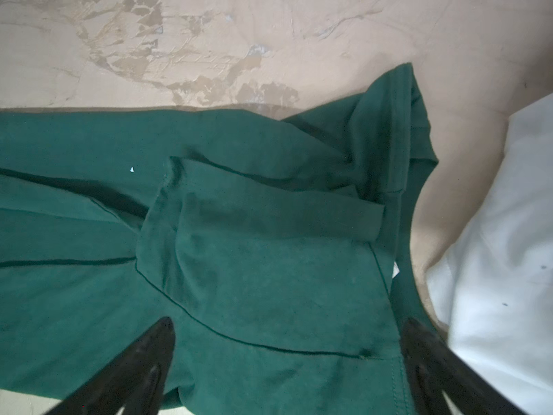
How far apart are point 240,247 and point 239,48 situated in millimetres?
185

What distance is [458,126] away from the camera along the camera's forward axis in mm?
192

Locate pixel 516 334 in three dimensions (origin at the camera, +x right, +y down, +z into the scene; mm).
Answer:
(138, 69, 128)

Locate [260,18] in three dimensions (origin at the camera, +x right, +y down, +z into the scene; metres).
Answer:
(-0.016, -0.178, 0.234)

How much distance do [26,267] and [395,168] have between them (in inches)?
13.73

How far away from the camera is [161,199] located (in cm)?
20.1

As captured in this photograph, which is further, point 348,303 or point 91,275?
point 91,275

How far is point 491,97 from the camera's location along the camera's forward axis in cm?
19.0

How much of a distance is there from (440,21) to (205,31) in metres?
0.227

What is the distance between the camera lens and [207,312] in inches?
7.37

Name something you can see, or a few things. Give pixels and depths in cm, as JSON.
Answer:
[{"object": "white cloth t-shirt", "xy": [552, 233], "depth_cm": 11.5}]

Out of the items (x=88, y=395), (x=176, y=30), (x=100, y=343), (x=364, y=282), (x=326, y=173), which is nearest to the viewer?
(x=88, y=395)

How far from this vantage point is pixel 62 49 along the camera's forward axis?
27.1 centimetres

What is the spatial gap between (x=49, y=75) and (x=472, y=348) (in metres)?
0.449

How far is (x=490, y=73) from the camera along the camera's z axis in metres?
0.192

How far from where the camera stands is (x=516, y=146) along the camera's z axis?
0.534 ft

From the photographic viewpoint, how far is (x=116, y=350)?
0.218 meters

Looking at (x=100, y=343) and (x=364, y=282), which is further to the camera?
(x=100, y=343)
